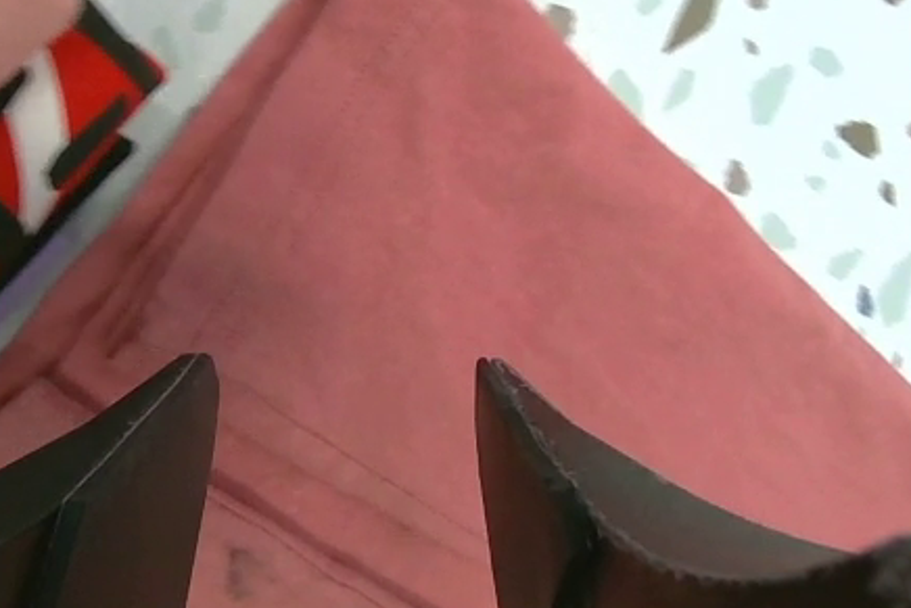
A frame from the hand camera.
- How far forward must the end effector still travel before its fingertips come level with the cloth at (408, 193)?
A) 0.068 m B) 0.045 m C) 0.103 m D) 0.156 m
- A
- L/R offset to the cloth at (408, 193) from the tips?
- 0.014 m to the right
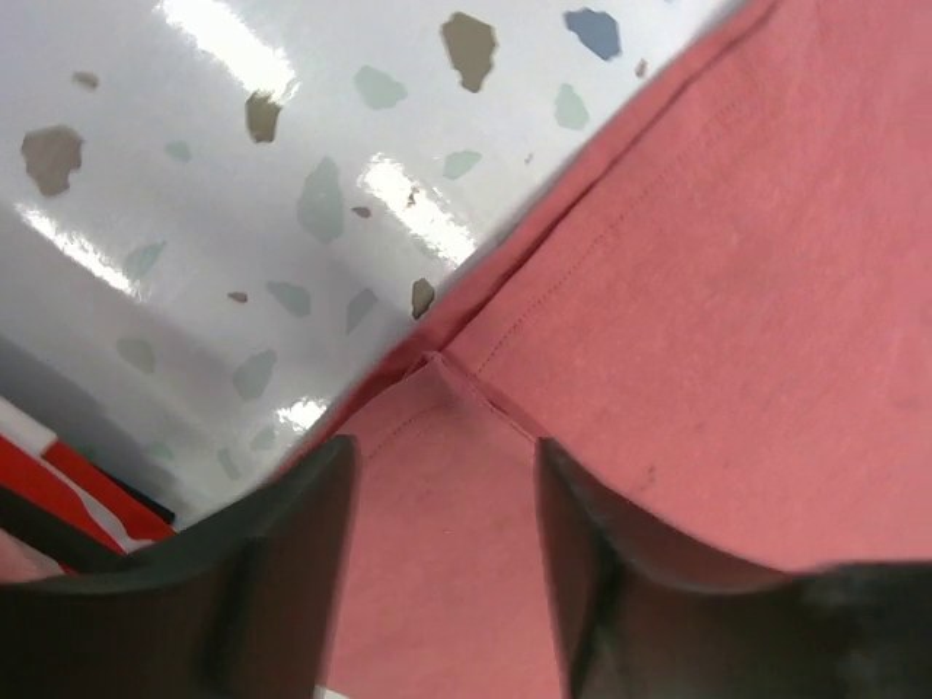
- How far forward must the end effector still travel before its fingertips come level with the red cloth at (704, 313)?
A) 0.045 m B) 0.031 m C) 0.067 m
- C
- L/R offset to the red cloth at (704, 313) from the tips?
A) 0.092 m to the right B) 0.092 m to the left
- A
